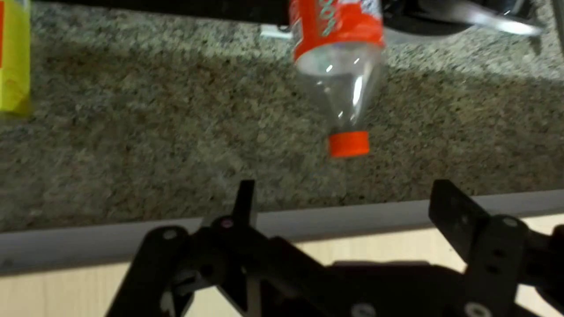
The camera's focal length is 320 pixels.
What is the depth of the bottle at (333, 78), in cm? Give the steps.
Physical span ≈ 6.1 cm
Edges: (299, 78), (379, 78)
Span in pixels = 379 − 299 = 80 px
Distance from the camera = focal length × physical span / span in pixels = 320 × 6.1 / 80 = 24.4 cm
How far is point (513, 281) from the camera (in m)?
0.081
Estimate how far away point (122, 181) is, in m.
0.476
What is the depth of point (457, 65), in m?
0.708
